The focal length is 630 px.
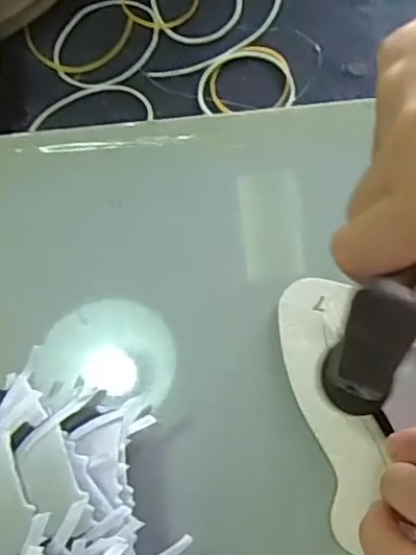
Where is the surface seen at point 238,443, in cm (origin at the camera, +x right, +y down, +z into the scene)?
(1.4, 7.3, 26.3)

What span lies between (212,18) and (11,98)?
0.118 metres

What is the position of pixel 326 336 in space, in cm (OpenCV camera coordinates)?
(5.2, 2.7, 26.7)

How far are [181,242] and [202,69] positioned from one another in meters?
0.116

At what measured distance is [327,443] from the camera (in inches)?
9.91

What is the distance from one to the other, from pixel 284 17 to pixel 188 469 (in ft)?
0.830

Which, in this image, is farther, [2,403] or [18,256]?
[18,256]

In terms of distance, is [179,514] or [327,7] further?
[327,7]

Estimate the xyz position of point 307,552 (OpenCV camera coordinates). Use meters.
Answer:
(0.040, 0.112, 0.239)

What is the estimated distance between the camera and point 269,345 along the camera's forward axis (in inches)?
10.88

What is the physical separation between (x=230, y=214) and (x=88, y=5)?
0.170 m

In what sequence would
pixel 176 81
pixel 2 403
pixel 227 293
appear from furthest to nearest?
pixel 176 81
pixel 227 293
pixel 2 403

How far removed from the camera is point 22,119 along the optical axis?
367 mm

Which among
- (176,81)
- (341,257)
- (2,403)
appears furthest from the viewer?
(176,81)

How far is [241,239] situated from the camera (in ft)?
0.970

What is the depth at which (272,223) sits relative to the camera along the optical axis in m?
0.297

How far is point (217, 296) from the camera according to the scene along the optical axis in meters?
0.287

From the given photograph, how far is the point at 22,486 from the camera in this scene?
223 millimetres

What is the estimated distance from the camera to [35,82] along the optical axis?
37.4 centimetres

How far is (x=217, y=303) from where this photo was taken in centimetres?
28.6

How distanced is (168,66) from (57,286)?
5.68 inches

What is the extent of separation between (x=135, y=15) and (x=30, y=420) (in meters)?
0.248

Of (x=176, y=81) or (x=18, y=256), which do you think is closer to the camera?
(x=18, y=256)
